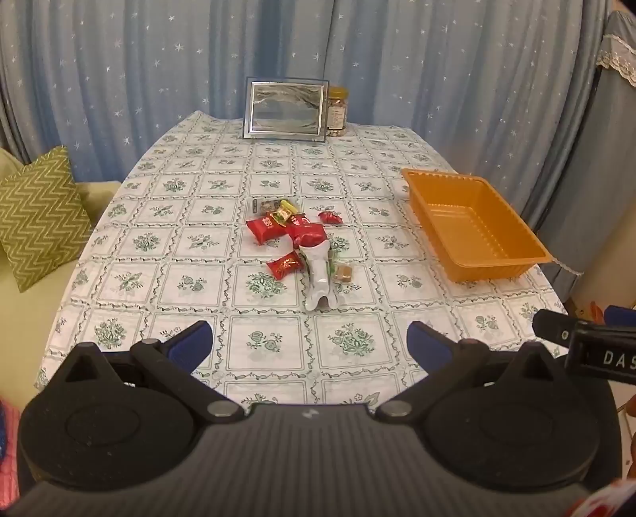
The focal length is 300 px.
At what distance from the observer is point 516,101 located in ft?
3.086

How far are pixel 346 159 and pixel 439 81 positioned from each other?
2.039 ft

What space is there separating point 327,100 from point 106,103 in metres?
0.789

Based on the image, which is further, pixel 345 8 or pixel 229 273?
pixel 345 8

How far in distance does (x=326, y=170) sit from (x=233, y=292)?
14.90 inches

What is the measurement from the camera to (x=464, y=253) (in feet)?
1.533

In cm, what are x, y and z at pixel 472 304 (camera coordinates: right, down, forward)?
(23.7, 7.7, 38.0)

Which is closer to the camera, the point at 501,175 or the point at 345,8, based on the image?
the point at 345,8

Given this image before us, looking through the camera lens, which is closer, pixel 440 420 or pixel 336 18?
pixel 440 420

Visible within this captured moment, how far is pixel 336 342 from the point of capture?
0.330 m

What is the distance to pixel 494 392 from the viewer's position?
0.057 m

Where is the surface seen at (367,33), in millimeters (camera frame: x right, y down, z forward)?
(193, -727, 782)

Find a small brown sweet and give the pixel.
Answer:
[343,273]

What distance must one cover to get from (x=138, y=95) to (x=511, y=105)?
1480mm

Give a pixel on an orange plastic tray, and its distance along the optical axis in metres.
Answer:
[513,261], 0.366 metres

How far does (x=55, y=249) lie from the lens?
71.1 centimetres

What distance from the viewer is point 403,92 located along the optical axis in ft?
2.906

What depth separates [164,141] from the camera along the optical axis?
0.715m

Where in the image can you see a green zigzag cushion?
[38, 217]

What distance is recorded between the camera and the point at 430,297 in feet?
1.274

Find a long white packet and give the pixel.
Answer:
[320, 275]
